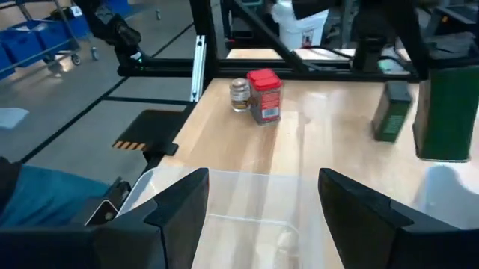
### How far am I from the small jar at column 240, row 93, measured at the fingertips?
My estimate: 374 mm.

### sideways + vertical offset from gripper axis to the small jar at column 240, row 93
Shift 12 mm to the left and 34 mm down.

